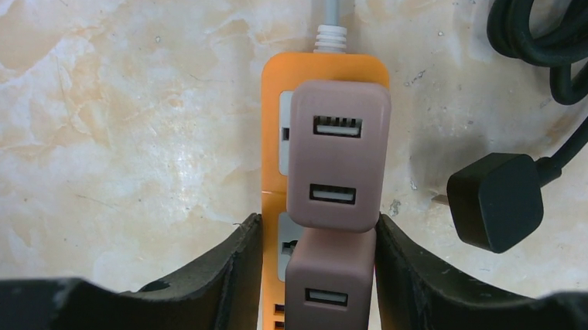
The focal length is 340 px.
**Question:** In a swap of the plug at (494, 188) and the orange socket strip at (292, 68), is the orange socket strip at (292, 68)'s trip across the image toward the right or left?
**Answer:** right

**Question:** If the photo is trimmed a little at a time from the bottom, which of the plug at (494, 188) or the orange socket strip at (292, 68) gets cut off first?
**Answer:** the plug

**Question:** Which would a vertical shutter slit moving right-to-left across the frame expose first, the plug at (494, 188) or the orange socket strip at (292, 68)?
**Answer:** the plug

